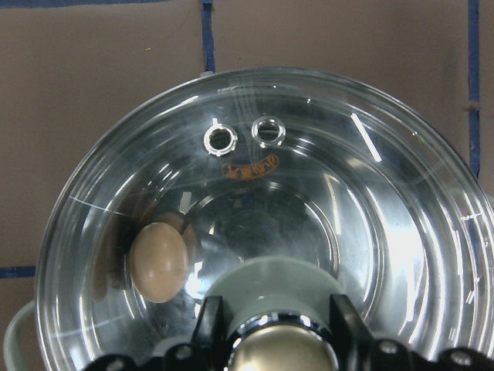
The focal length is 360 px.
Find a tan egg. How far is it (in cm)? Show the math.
Pixel: (158, 259)
Edges: (158, 222), (158, 302)
Size in the image = 302 - 222 = 80 px
Real size ≈ 5.6 cm
Distance from the camera = focal length · real size / size in the image = 360 · 5.6 / 80 = 25.2 cm
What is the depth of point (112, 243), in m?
0.215
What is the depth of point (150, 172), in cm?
21.7
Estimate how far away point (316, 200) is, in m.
0.264
